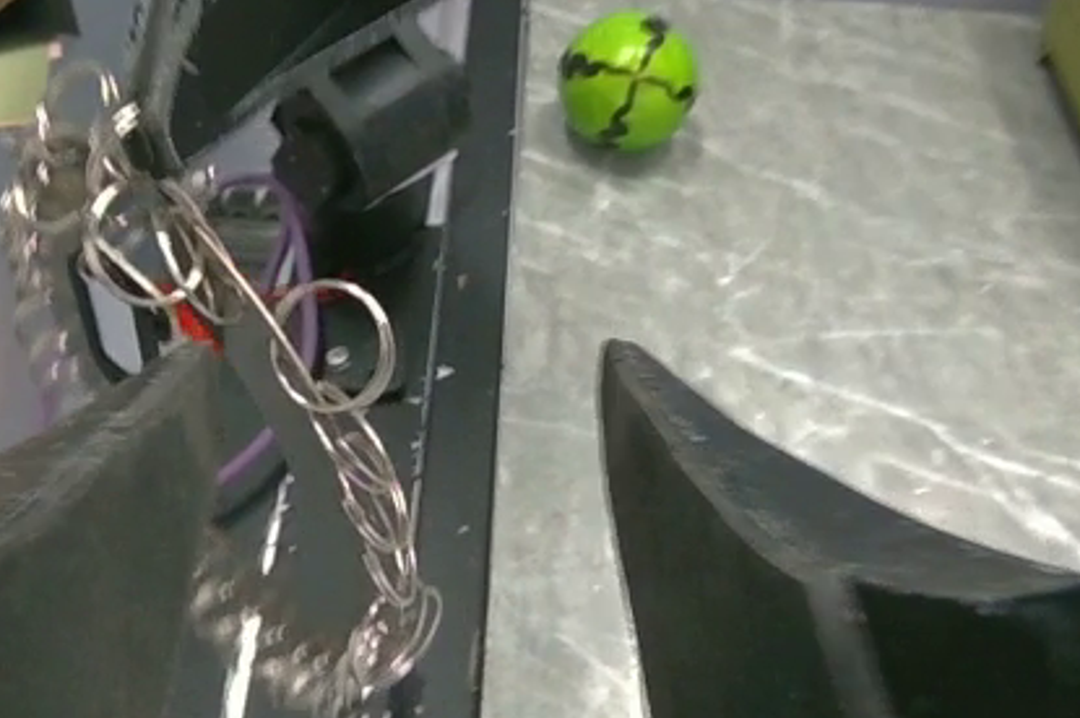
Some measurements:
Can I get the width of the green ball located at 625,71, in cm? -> 7.9
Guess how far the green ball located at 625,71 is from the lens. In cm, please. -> 57.5
